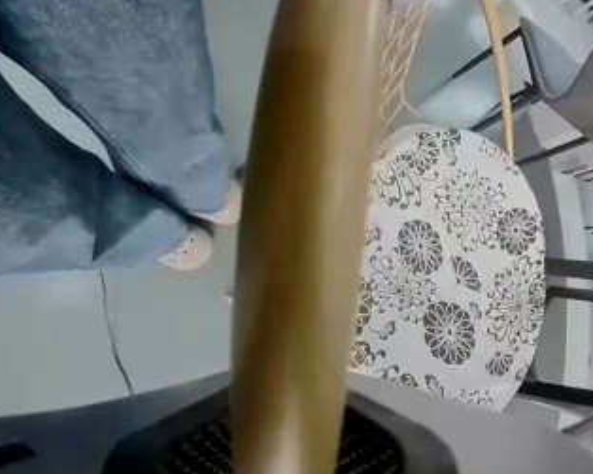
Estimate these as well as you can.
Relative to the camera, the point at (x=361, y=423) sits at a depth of 0.073 m.
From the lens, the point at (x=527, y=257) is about 0.397 m away.
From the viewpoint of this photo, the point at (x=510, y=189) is 0.375 m away.
